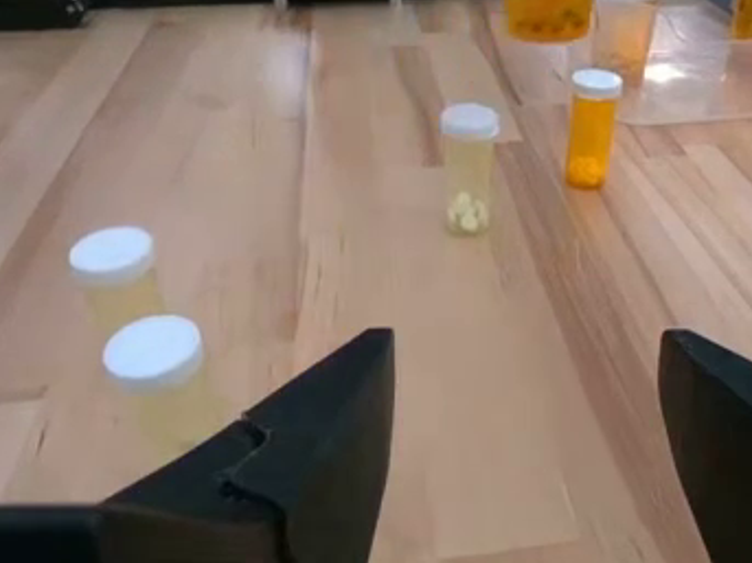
**Question:** Under 40 cm from my fingertips to the narrow orange bottle near (590, 130)?
**Answer:** Yes

**Question:** am i left of the narrow pale bottle near (468, 165)
**Answer:** No

**Question:** If the end effector travels 60 cm straight along where it's pointed, does it stop short of the narrow pale bottle near (468, 165)?
**Answer:** No

